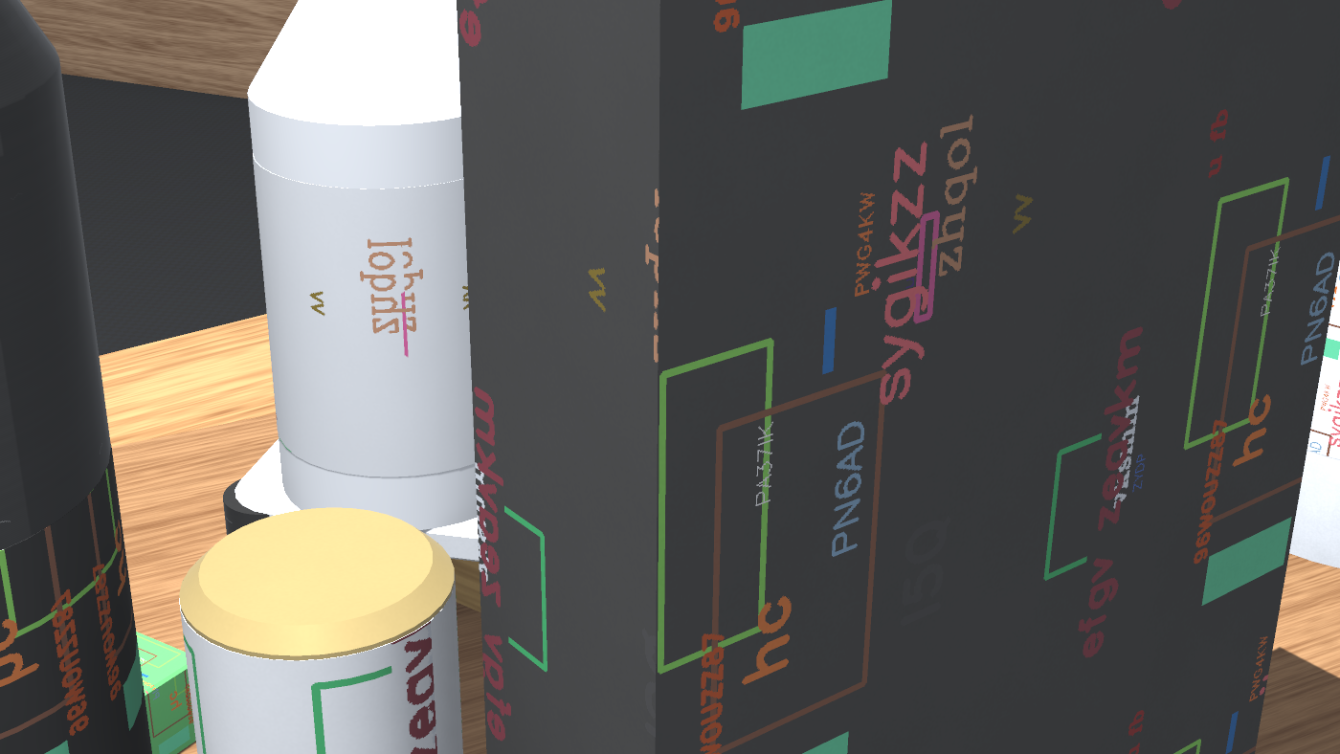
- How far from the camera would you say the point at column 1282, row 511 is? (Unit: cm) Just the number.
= 41.8
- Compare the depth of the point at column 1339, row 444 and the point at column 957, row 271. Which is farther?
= point at column 1339, row 444
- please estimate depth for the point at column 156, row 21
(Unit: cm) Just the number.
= 370.1
